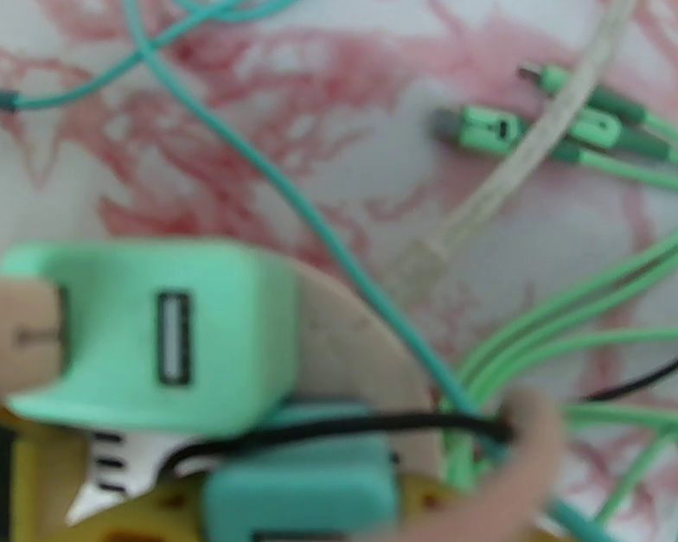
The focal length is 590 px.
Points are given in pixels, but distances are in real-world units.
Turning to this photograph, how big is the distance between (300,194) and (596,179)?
3.09 inches

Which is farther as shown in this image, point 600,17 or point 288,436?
point 600,17

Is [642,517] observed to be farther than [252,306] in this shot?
Yes

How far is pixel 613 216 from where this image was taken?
0.462 ft

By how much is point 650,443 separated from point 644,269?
0.164ft

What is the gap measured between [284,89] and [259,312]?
0.280 feet

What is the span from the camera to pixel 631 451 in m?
0.140

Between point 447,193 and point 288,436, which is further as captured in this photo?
point 447,193

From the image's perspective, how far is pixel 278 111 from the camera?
0.477 ft

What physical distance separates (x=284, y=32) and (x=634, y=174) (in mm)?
102

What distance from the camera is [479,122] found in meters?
0.138

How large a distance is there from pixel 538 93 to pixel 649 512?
0.412ft

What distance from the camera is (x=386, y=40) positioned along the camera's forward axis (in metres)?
0.144

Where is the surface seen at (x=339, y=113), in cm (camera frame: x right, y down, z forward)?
(0.0, -4.0, 14.5)

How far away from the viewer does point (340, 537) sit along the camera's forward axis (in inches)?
2.69

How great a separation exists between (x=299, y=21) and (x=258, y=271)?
0.311 ft

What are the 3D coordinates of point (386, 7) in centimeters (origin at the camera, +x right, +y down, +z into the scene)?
(1.4, -7.0, 14.4)

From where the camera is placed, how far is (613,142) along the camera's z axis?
13.6 cm

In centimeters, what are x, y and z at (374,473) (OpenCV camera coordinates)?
(0.5, 2.6, 7.1)

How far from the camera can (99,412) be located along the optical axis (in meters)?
0.074

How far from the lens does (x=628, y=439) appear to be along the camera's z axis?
0.140m
